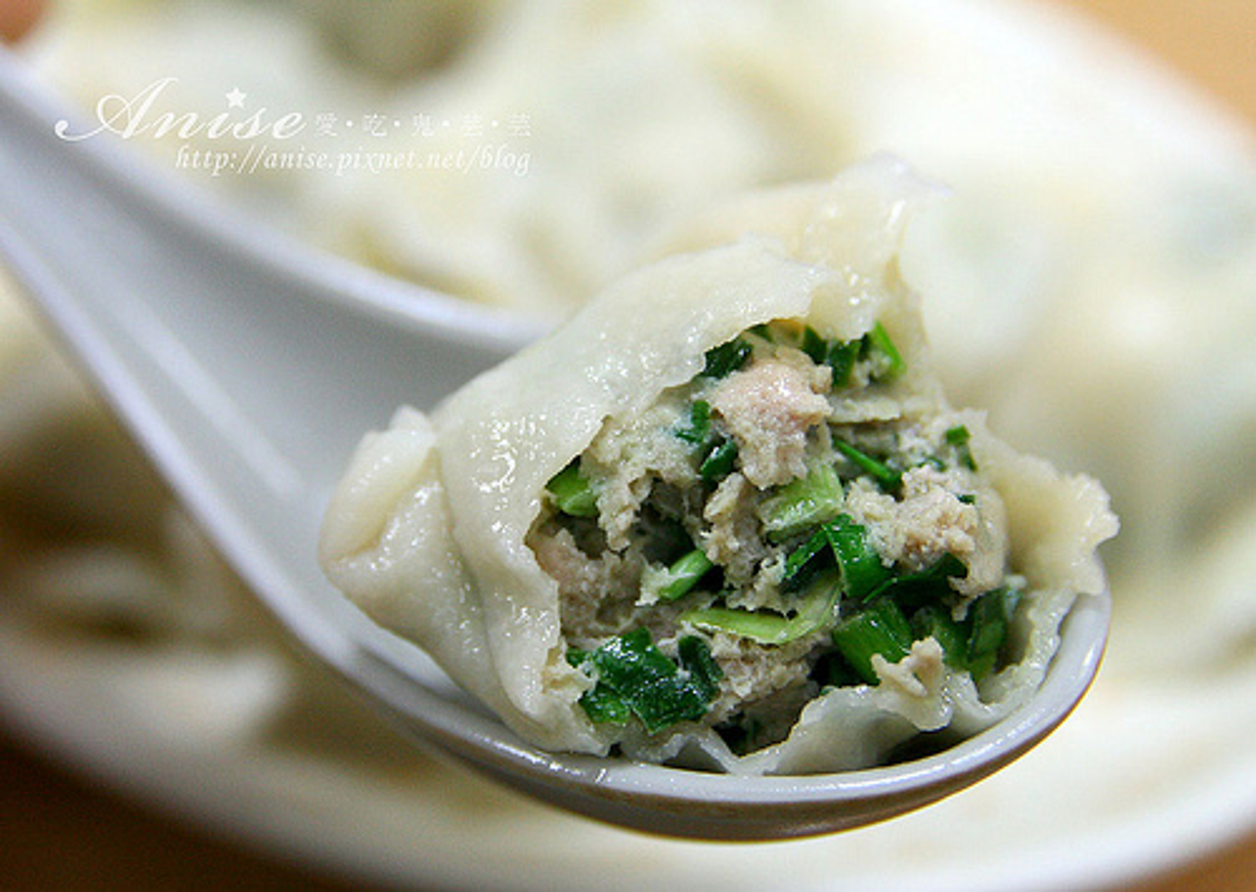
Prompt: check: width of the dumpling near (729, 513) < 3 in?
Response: yes

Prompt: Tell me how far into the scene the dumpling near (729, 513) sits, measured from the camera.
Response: 4.0 in

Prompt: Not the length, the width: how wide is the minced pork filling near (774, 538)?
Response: 1.1 in

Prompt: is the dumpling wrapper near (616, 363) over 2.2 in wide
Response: no

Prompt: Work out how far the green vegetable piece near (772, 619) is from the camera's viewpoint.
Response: 4.0 in

